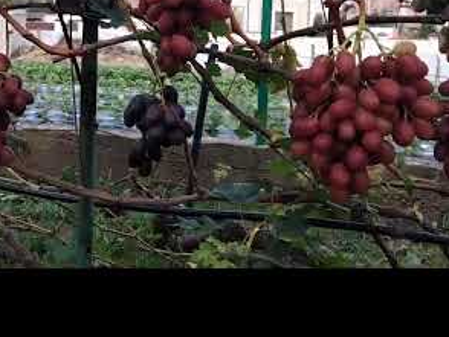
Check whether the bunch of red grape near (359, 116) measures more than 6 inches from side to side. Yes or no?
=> Yes.
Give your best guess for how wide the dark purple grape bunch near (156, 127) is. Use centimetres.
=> 16.5 centimetres.
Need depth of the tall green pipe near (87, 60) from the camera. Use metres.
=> 2.477 metres.
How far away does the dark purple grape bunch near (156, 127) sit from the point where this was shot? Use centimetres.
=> 254.3 centimetres.
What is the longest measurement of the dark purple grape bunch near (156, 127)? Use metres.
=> 0.233 metres.
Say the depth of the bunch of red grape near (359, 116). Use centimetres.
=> 186.7 centimetres.
